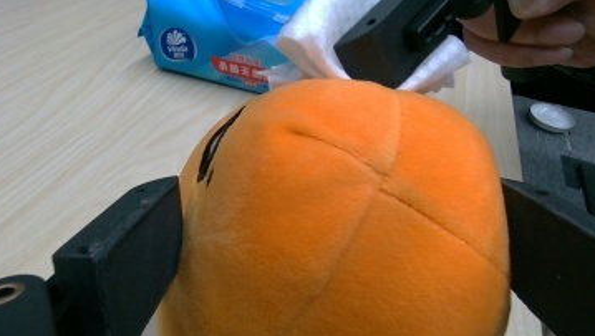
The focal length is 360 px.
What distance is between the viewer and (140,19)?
0.40 meters

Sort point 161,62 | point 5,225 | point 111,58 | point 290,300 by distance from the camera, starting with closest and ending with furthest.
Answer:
point 290,300 < point 5,225 < point 161,62 < point 111,58

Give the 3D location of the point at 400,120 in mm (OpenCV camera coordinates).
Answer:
(23, -11, 81)

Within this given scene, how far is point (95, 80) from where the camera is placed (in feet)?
1.00

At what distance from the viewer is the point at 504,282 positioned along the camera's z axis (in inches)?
3.02

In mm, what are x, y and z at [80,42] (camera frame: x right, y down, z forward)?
(-211, -122, 350)

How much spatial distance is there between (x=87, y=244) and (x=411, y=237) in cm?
6.0

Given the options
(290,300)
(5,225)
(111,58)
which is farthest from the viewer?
(111,58)

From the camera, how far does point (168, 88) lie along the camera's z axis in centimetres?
30.4

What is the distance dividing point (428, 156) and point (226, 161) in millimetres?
46

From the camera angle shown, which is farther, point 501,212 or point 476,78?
point 476,78

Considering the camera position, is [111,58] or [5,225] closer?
[5,225]

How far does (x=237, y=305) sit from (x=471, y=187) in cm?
5.6

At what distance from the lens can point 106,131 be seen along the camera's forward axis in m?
0.26

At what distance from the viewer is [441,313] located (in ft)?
0.23

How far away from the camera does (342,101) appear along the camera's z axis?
83 millimetres

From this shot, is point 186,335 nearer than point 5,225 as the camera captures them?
Yes

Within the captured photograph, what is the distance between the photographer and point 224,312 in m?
0.08

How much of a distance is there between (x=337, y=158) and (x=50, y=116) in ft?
0.90

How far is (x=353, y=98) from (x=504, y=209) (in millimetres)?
44

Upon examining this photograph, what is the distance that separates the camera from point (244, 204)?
0.258 feet

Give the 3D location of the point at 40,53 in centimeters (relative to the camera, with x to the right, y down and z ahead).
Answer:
(-23.5, -10.5, 33.1)

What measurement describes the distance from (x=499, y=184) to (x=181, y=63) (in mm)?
278
